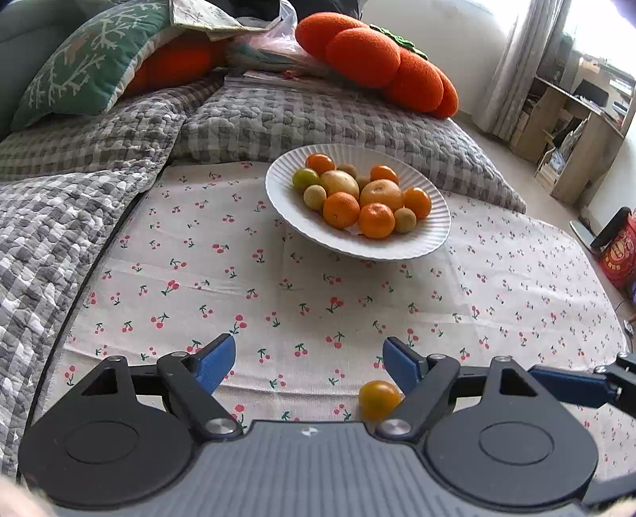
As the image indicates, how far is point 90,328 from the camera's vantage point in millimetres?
210

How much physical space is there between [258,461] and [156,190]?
37.2 centimetres

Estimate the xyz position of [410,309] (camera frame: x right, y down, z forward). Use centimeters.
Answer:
(9.8, 3.6, 27.2)

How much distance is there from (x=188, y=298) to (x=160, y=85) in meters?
0.459

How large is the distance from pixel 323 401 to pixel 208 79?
0.661m

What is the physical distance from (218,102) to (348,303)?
14.48 inches

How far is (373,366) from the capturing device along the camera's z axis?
0.755 ft

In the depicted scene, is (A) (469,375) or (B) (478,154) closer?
(A) (469,375)

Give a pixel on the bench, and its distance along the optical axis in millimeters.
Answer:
[239, 278], 270 millimeters

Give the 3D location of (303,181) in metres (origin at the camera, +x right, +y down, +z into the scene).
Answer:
(-0.006, -0.098, 0.311)

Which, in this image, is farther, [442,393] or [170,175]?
[170,175]

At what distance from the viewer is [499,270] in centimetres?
33.2

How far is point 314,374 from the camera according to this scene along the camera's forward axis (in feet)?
0.724

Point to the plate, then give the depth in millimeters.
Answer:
[433, 239], 285 millimeters

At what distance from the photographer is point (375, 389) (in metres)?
0.197

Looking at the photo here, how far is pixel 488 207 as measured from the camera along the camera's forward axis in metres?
0.411

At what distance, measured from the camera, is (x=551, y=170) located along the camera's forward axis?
141.4 centimetres

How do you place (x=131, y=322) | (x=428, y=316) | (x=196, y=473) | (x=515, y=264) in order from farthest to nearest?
(x=515, y=264), (x=428, y=316), (x=131, y=322), (x=196, y=473)

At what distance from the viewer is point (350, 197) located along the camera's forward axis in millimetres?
295
